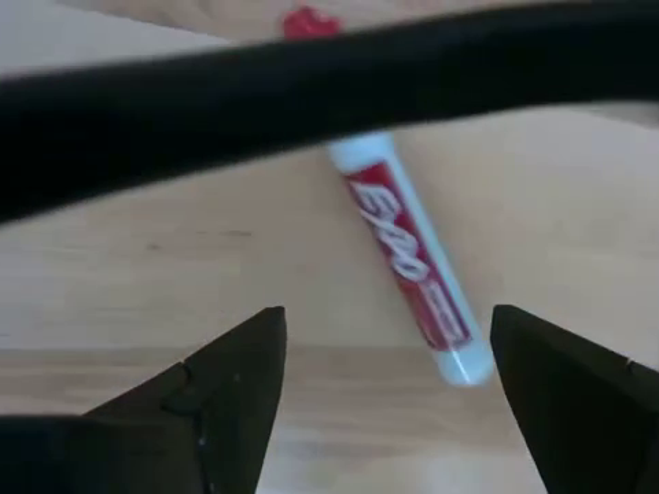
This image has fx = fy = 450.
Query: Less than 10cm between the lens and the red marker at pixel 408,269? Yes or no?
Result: No.
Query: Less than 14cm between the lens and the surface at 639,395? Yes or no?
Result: Yes.
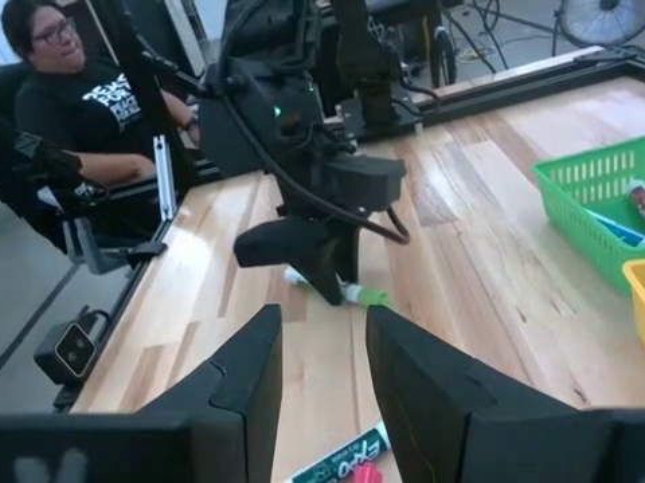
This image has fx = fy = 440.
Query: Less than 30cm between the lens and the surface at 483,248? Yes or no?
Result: No.
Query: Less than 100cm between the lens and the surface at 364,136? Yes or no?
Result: Yes.
